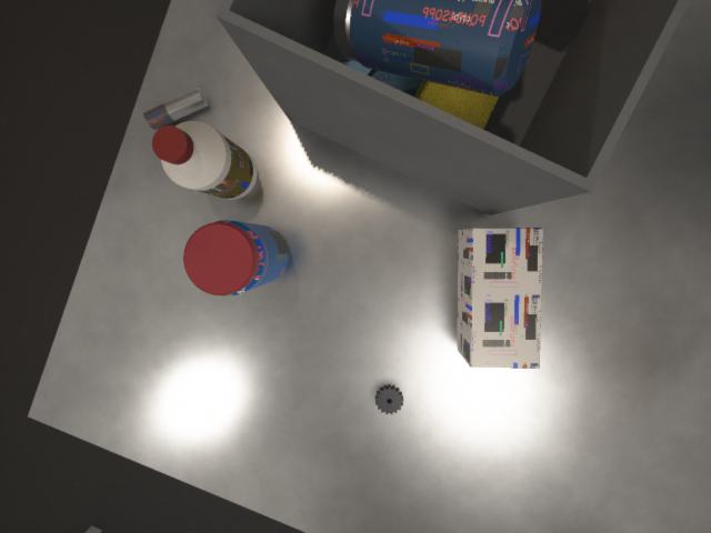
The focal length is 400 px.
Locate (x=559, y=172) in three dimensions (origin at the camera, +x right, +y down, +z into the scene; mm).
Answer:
(127, -58, 251)

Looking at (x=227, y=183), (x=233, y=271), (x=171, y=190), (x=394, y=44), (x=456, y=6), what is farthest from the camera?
(x=171, y=190)

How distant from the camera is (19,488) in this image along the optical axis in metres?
1.266

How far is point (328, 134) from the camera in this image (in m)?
0.452

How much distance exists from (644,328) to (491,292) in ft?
0.700

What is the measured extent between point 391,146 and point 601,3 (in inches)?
10.35

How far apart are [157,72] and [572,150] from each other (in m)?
0.457

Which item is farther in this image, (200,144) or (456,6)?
(200,144)

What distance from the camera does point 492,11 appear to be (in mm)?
252

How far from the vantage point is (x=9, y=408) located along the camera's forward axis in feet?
4.107

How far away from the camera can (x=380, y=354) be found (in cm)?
48.6

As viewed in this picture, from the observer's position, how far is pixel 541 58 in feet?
1.491

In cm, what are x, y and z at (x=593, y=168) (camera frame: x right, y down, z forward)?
(14.7, -6.1, 25.0)

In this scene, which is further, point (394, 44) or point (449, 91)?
point (449, 91)

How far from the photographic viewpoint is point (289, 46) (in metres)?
0.255

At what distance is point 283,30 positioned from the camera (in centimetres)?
34.1

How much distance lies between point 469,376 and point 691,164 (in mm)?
347
